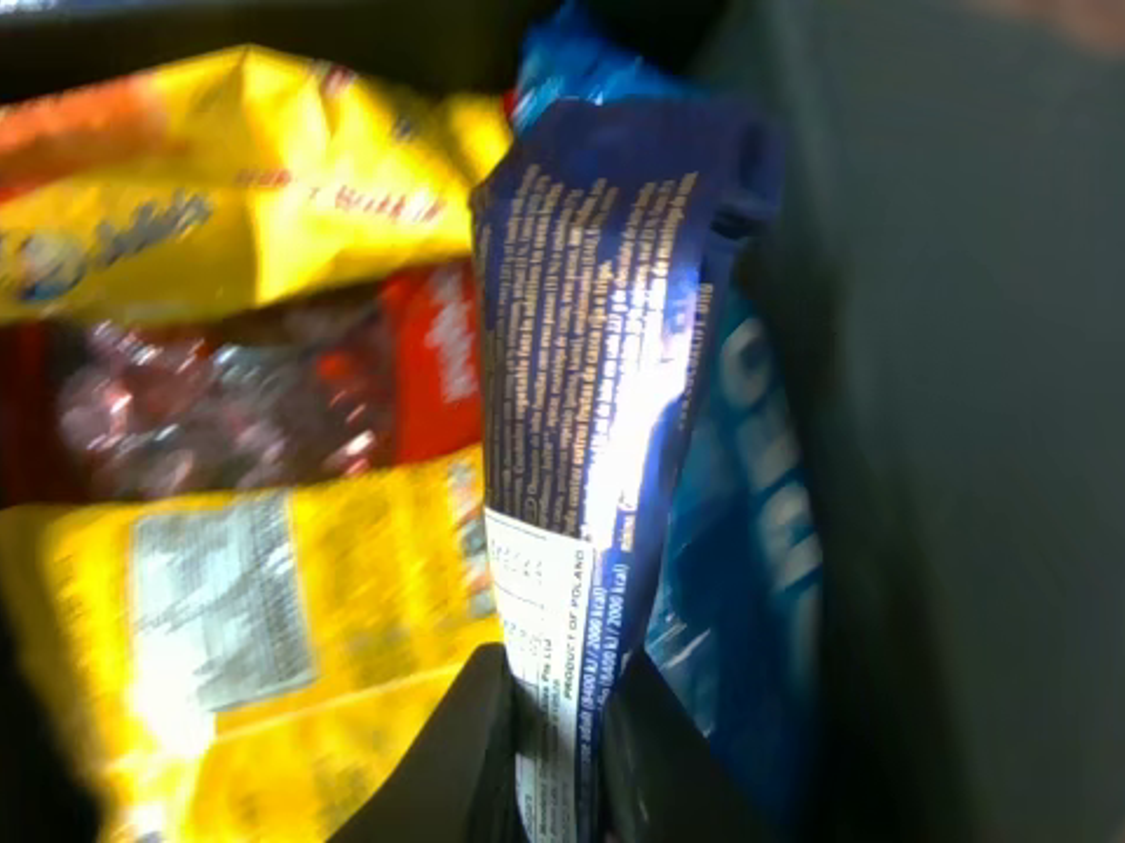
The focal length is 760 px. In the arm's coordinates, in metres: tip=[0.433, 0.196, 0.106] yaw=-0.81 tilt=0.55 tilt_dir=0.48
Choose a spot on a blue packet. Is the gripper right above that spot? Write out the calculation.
Blue packet: pixel (734, 610)
Going straight down, the gripper lands at: (551, 697)
Gap right in the image ≈ 0.046 m
Gap up in the image ≈ 0.002 m
Image right, in the arm's axes = (cos(yaw), sin(yaw)) = (cos(-0.81), sin(-0.81)) = (0.689, -0.724)
Image up, in the arm's axes = (-sin(yaw), cos(yaw)) = (0.724, 0.689)
Move = gap right * image right + gap up * image up = 0.046 * (0.689, -0.724) + 0.002 * (0.724, 0.689) = (0.033, -0.032) m
Target = tip + move = (0.433, 0.196) + (0.033, -0.032) = (0.466, 0.164) m
Length of the move = sqrt(0.033^2 + (-0.032)^2) = 0.046 m
Lined up (within 0.02 m)? 0.046 >= 0.02, so no
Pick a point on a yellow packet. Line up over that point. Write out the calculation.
Yellow packet: pixel (223, 183)
Going straight down, the gripper lands at: (551, 697)
Gap right in the image ≈ -0.054 m
Gap up in the image ≈ 0.082 m
Image right, in the arm's axes = (cos(yaw), sin(yaw)) = (cos(-0.81), sin(-0.81)) = (0.689, -0.724)
Image up, in the arm's axes = (-sin(yaw), cos(yaw)) = (0.724, 0.689)
Move = gap right * image right + gap up * image up = -0.054 * (0.689, -0.724) + 0.082 * (0.724, 0.689) = (0.022, 0.096) m
Target = tip + move = (0.433, 0.196) + (0.022, 0.096) = (0.455, 0.292) m
Length of the move = sqrt(0.022^2 + 0.096^2) = 0.098 m
Lined up before moving (within 0.02 m)? 0.098 >= 0.02, so no
